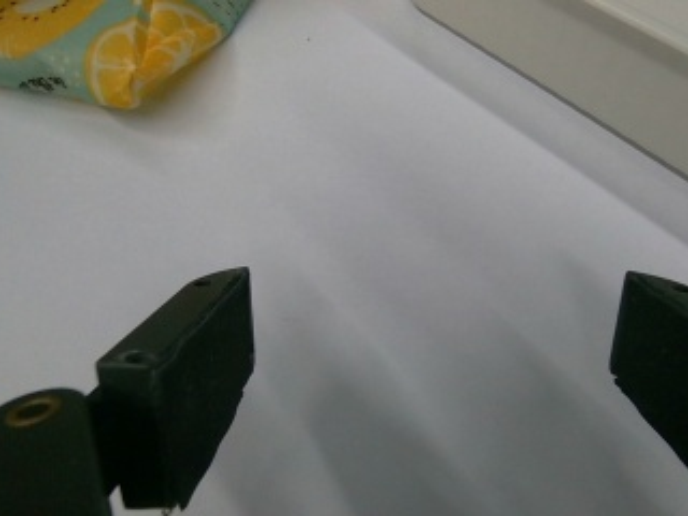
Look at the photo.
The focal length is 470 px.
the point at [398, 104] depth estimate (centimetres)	15.7
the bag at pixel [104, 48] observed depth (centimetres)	14.6
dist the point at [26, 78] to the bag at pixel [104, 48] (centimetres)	3.2
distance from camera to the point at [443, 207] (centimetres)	13.8
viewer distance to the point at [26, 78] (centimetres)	15.8
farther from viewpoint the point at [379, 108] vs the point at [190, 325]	point at [379, 108]
